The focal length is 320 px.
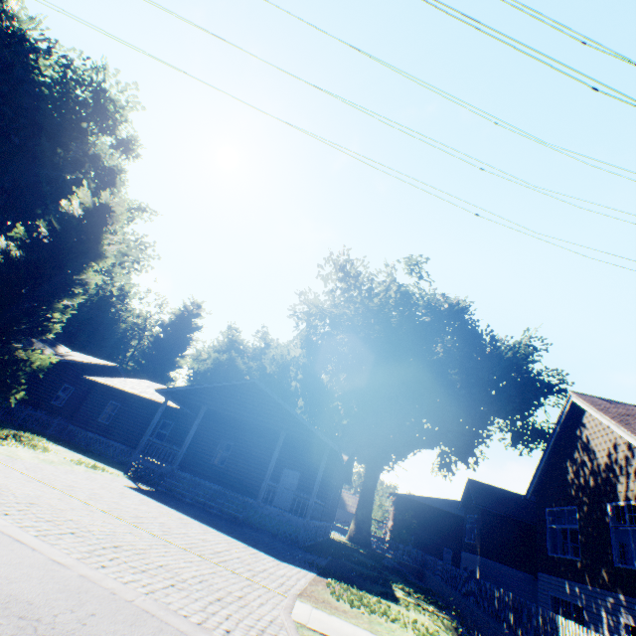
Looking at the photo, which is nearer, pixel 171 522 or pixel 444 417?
pixel 171 522

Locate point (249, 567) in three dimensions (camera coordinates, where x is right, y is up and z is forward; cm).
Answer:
(-168, -616, 784)

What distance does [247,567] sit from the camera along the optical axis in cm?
778

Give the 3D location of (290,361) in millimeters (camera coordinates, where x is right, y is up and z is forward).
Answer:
(-3156, -4991, 36719)

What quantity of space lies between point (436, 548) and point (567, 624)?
4094 centimetres

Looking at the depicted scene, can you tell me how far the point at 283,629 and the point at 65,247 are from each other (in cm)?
1908

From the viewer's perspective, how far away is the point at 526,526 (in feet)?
81.9

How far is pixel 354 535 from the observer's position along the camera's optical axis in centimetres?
3066

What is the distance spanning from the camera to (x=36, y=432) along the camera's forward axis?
68.5 ft

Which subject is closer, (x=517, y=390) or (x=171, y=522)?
(x=171, y=522)

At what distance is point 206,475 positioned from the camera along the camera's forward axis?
830 inches

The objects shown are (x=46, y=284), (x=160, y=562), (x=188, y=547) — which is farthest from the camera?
(x=46, y=284)

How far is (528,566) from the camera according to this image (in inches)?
932

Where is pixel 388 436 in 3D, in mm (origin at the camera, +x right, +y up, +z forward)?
(6685, -11331, 30344)

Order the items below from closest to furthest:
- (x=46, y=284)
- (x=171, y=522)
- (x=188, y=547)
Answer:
(x=188, y=547)
(x=171, y=522)
(x=46, y=284)

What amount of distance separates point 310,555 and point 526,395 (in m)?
26.1

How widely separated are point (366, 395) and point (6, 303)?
2688 cm

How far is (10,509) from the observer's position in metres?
5.54

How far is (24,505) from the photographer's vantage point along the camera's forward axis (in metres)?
5.95

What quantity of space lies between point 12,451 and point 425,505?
48758 millimetres

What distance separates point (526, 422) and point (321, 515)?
996 inches

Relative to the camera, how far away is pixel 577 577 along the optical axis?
43.2 feet

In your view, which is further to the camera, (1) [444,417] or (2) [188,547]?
(1) [444,417]
